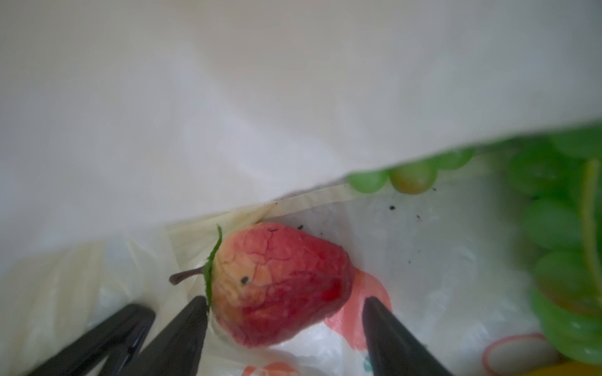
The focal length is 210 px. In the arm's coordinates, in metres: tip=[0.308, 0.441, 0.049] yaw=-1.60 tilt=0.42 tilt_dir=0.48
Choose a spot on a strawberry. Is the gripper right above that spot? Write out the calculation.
Strawberry: at (280, 279)
Spot straight below the gripper: (289, 308)
Error right in the image: about -0.002 m
Error up in the image: about 0.017 m
Image right, in the arm's axes = (cos(yaw), sin(yaw)) = (cos(-1.60), sin(-1.60)) = (-0.029, -1.000)
Image up, in the arm's axes = (-sin(yaw), cos(yaw)) = (1.000, -0.029)
Move = error right * image right + error up * image up = -0.002 * (-0.029, -1.000) + 0.017 * (1.000, -0.029) = (0.017, 0.002) m
Goal = tip + move = (0.308, 0.441) + (0.017, 0.002) = (0.325, 0.443) m
Length of the move = sqrt(0.017^2 + 0.002^2) = 0.017 m
Lined up (within 0.02 m)? 0.017 < 0.02, so yes
